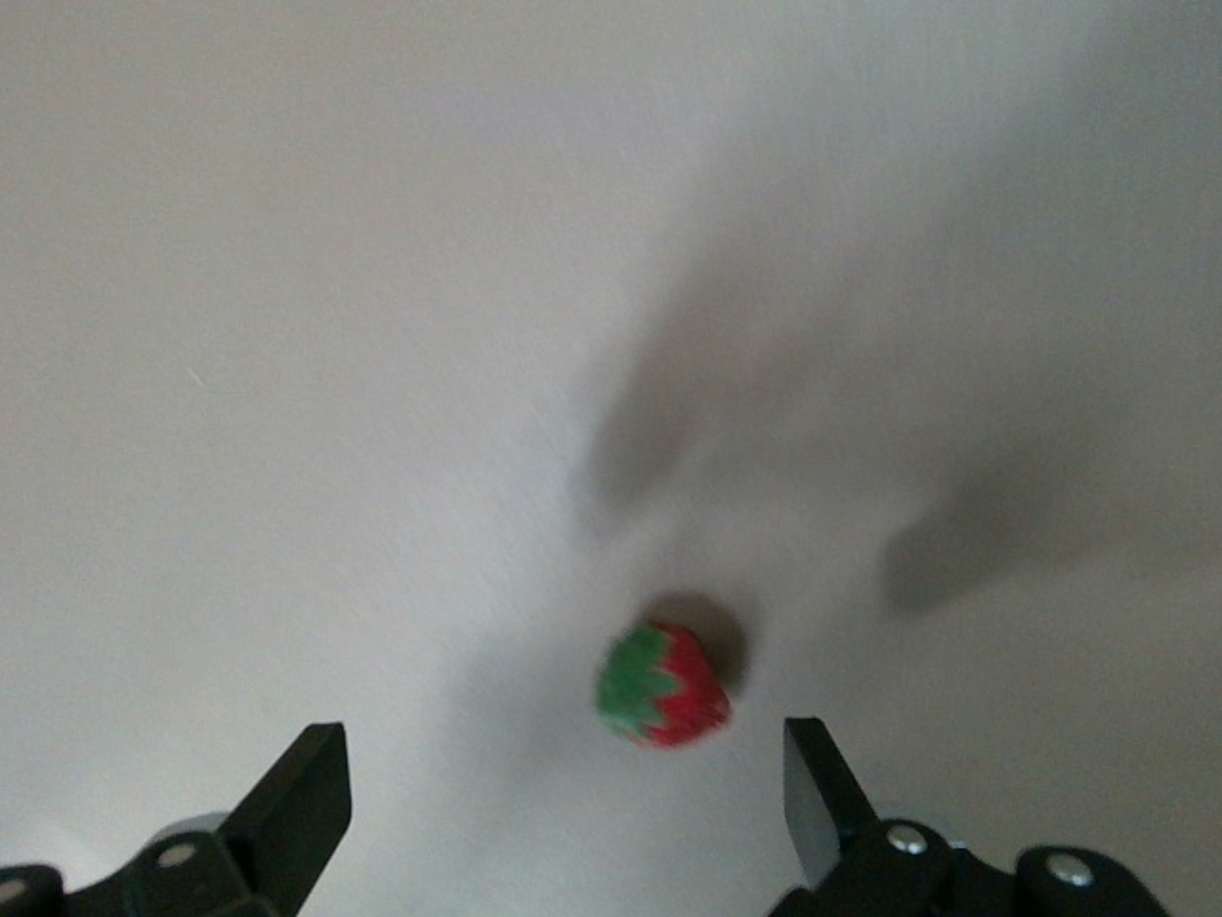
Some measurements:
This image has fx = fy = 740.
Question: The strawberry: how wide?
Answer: 32 millimeters

